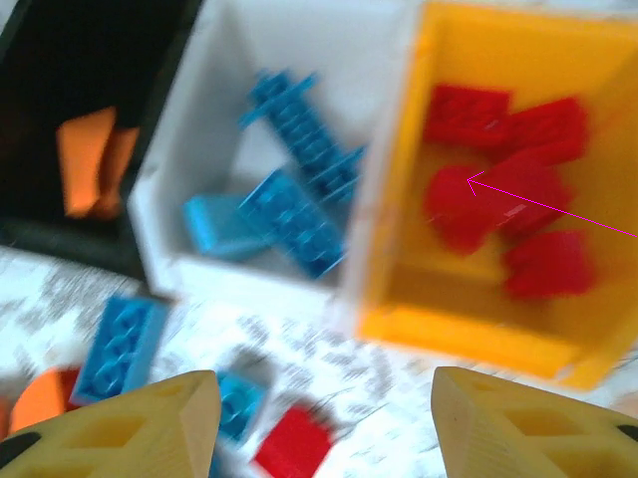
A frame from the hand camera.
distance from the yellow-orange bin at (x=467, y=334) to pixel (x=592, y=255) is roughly eight centimetres
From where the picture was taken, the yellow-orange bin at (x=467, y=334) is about nineteen centimetres away.
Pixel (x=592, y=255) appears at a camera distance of nineteen centimetres.
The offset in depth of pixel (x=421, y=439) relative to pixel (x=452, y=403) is fourteen centimetres.
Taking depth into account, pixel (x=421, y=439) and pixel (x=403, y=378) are three centimetres apart.
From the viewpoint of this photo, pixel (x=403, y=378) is twenty-three centimetres away.
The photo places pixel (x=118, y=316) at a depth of twenty-four centimetres.
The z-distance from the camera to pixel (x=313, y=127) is twenty-five centimetres.
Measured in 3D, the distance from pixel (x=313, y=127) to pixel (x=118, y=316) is seventeen centimetres.
